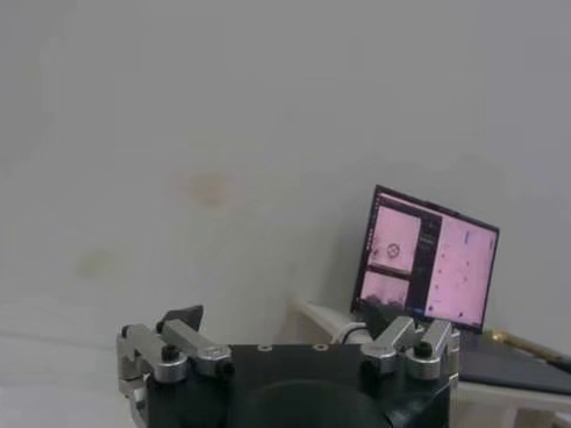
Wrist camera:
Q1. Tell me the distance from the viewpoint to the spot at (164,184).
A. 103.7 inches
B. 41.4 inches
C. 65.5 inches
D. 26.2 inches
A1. D. 26.2 inches

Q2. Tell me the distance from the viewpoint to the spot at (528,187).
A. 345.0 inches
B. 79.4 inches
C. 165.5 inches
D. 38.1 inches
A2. D. 38.1 inches

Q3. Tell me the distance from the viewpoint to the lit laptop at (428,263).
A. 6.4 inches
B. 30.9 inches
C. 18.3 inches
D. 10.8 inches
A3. B. 30.9 inches

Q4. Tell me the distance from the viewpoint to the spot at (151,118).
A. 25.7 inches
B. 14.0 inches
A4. A. 25.7 inches

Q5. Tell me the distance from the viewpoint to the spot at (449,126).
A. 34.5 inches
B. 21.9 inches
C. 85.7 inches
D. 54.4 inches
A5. A. 34.5 inches

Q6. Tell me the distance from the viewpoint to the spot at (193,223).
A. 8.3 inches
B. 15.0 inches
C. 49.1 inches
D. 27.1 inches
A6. D. 27.1 inches

